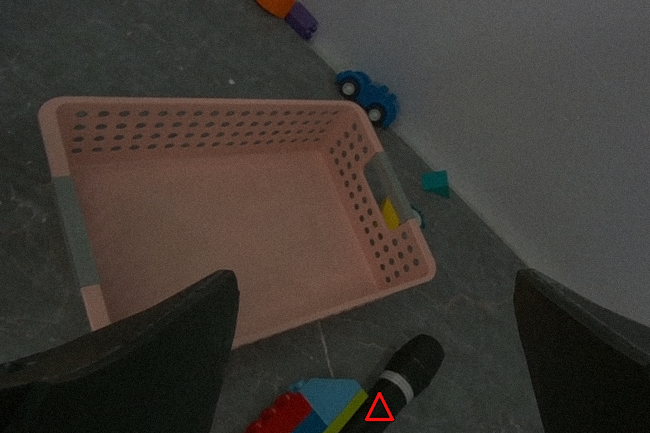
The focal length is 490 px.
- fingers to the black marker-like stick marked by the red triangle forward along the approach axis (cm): 6.3
